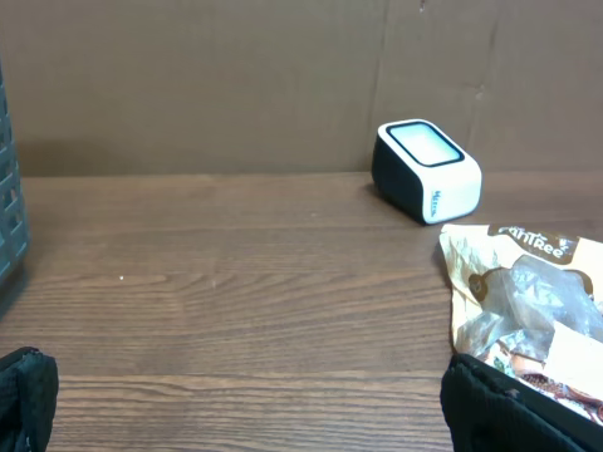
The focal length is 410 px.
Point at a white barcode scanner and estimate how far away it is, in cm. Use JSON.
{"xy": [426, 173], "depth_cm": 45.8}
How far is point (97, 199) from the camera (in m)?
0.555
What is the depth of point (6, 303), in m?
0.372
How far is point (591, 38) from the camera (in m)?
0.521
